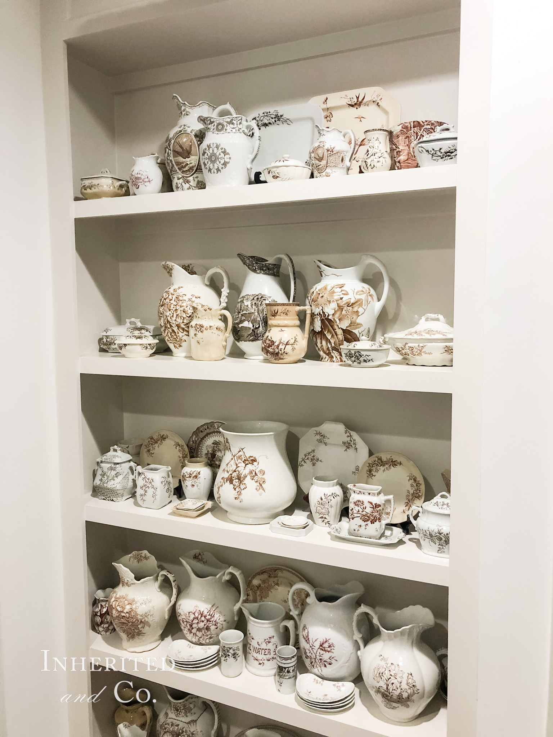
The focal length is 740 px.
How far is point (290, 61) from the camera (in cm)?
241.1
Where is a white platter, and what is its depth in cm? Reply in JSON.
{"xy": [359, 114], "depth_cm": 229.0}
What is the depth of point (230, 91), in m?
2.513
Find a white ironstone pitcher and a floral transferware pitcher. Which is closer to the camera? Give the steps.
White ironstone pitcher: at (208, 598), depth ≈ 246.6 cm
Floral transferware pitcher: at (399, 661), depth ≈ 211.9 cm
Compare the depths: 211.9 < 246.6
Answer: floral transferware pitcher
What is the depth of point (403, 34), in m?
2.243
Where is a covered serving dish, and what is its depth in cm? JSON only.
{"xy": [425, 342], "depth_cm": 205.7}
